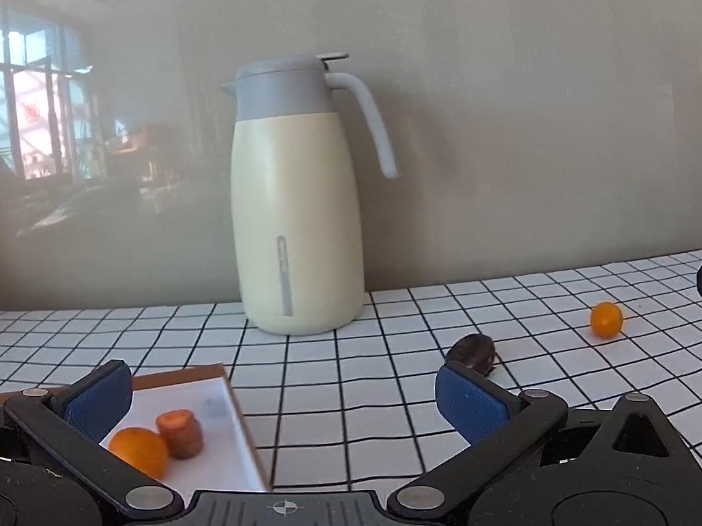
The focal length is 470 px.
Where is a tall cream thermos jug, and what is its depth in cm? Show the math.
Location: (294, 196)
Opposite edges: (307, 55), (322, 331)
Apparent size = √((322 - 307)² + (331 - 55)²) = 276 px
Physical size ≈ 26.7 cm
Distance = focal length · physical size / apparent size = 470 · 26.7 / 276 = 45.5 cm
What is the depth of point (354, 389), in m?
0.35
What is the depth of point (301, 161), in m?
0.42
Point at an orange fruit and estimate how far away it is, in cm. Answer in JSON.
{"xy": [139, 447], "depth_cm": 25.5}
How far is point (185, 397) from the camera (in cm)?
31.7
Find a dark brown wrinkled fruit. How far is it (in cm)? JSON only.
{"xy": [472, 352], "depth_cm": 33.6}
